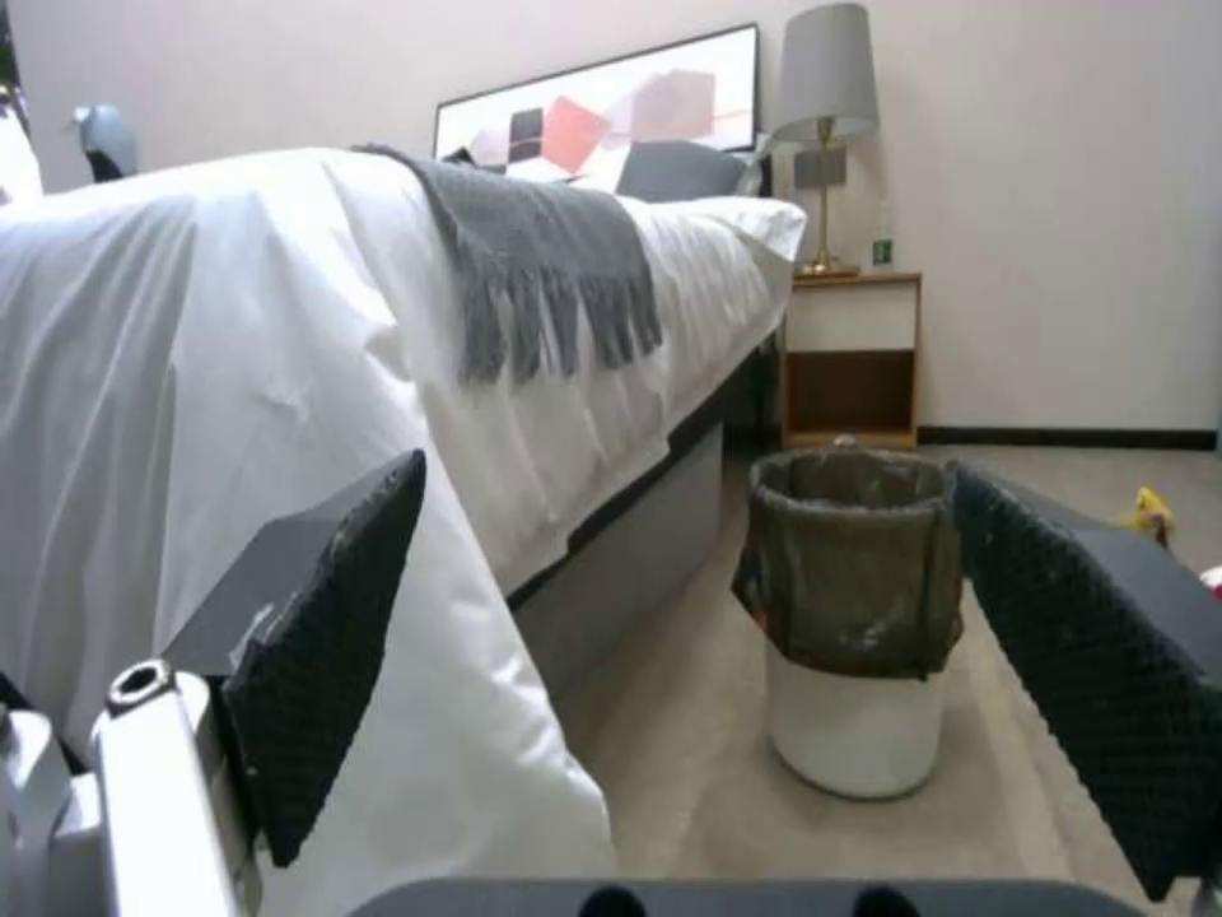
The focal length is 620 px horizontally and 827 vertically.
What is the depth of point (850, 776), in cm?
64.0
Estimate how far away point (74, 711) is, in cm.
44.4
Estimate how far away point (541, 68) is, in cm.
215.3
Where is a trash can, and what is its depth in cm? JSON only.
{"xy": [850, 581], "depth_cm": 60.3}
